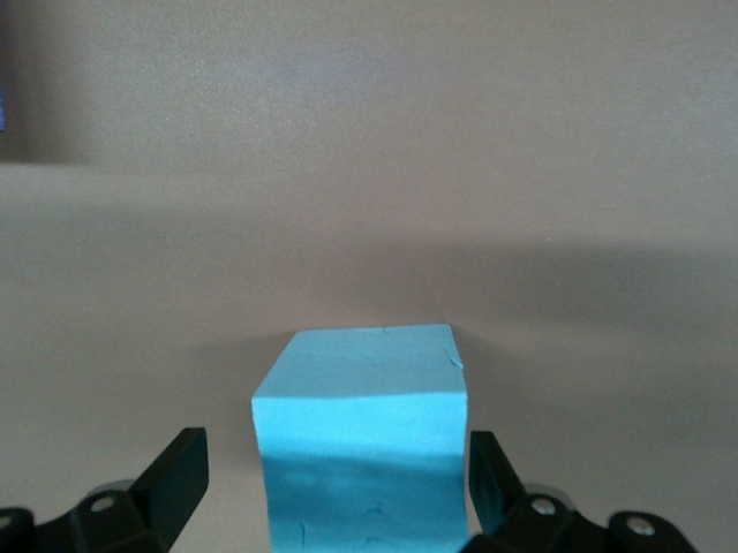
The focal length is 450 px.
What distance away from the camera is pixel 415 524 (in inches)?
5.19

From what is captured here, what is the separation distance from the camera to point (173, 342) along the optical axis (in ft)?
0.625

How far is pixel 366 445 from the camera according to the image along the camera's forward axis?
12.6 centimetres

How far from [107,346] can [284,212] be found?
10.0 centimetres

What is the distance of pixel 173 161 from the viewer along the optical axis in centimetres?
17.4

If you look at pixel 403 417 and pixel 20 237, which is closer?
pixel 403 417

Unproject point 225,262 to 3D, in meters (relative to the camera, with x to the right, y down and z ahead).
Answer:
(-0.060, -0.007, 0.181)

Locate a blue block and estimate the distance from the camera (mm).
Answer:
[363, 444], 126 mm

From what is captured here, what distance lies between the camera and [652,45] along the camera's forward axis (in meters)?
0.153

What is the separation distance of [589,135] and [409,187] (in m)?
0.068

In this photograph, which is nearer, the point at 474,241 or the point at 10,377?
the point at 474,241

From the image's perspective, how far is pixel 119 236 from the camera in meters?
0.182

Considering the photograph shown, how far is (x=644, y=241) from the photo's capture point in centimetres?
16.7

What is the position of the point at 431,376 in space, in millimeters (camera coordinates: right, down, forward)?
(18, 29, 134)

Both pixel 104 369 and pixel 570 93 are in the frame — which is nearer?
pixel 570 93

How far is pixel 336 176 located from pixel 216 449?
0.133 metres

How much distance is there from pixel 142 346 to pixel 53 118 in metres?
0.098

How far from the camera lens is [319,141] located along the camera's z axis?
0.168 m
